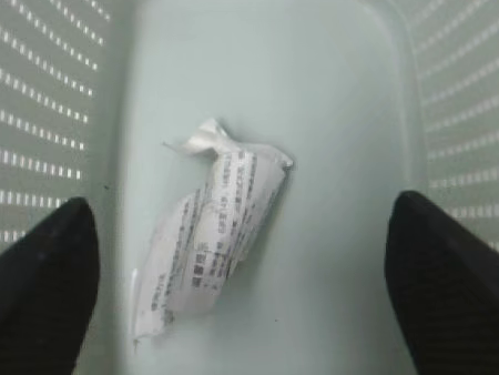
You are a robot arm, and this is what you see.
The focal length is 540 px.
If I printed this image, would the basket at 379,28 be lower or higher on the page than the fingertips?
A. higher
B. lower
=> A. higher
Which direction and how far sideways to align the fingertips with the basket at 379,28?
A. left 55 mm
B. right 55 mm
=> B. right 55 mm
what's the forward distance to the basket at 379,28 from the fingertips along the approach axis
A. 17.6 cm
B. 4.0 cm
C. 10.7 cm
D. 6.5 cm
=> C. 10.7 cm
